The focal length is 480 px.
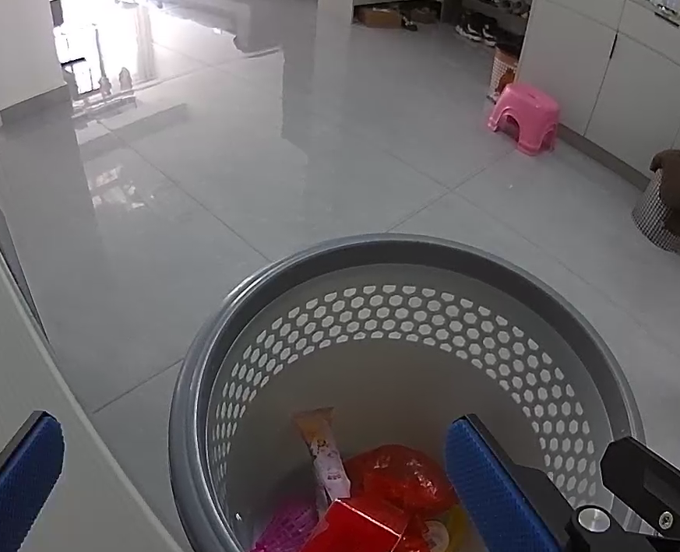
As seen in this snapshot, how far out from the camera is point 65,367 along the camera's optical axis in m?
0.988

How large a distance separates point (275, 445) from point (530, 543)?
31.2 cm

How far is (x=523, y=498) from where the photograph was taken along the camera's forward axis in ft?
0.256

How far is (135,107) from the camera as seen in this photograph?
193.6 cm

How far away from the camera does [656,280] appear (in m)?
1.499

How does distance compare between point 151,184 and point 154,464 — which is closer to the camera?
point 154,464

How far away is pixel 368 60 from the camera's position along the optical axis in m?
2.570

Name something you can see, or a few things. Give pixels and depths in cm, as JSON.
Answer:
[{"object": "pink plastic scrap", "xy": [283, 532], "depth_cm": 36.1}]

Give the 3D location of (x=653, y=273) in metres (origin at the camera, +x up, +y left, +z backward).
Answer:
(0.013, -1.197, -1.527)

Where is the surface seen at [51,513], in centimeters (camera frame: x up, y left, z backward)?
(-9.4, 10.8, -14.4)

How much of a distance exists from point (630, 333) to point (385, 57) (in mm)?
2086

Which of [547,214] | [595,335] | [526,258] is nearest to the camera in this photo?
[595,335]

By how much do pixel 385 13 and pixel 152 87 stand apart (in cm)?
189.1

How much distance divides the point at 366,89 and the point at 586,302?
1474 mm

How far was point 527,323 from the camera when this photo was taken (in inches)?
12.41

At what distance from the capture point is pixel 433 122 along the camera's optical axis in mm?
2076

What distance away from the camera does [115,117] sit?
1.860 m

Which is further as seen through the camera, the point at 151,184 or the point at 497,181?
the point at 497,181
